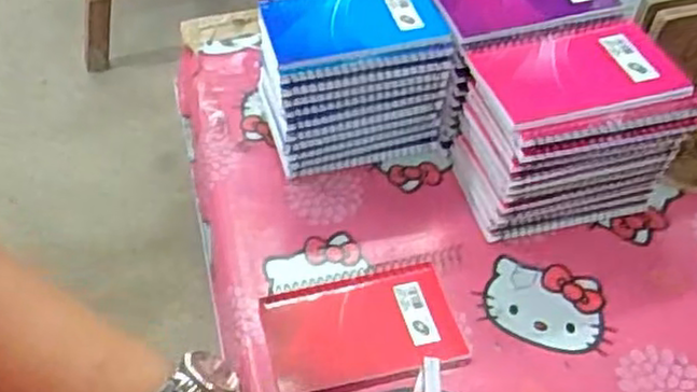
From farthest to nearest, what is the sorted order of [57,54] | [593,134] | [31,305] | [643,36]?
[57,54] → [643,36] → [593,134] → [31,305]

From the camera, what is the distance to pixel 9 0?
200.8 centimetres

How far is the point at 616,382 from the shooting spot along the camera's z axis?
0.512 meters

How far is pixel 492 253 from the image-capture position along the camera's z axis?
22.84 inches

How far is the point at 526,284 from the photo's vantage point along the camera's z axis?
1.848ft

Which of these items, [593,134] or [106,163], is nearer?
[593,134]

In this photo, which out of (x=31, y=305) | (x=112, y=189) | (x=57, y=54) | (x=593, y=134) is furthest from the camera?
(x=57, y=54)

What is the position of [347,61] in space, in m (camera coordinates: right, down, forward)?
(-0.001, -0.097, 0.550)

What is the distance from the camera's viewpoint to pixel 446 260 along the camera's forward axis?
57.1 centimetres

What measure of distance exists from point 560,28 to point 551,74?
0.176 feet

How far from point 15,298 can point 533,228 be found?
0.394 meters

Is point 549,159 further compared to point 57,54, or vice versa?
point 57,54

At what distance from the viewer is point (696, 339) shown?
1.749 feet

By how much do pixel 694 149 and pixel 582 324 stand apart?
0.194 meters

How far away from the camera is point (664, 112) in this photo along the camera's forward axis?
1.721ft

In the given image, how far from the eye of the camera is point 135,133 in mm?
1636

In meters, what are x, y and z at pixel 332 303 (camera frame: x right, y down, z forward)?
(-0.012, 0.078, 0.546)

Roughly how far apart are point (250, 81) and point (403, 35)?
0.621ft

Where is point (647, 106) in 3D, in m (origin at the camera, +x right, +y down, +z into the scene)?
(0.201, -0.061, 0.527)

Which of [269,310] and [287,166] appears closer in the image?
[269,310]

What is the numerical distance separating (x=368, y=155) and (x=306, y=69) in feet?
0.378

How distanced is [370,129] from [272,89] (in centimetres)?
9.4

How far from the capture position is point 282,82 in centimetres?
55.4
